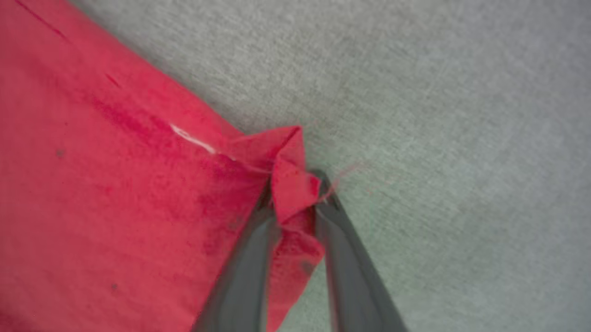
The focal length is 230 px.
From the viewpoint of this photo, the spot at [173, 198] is 8.5 cm away.
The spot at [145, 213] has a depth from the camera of 8.7 cm.
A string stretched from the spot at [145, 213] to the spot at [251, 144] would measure 5.1 cm.
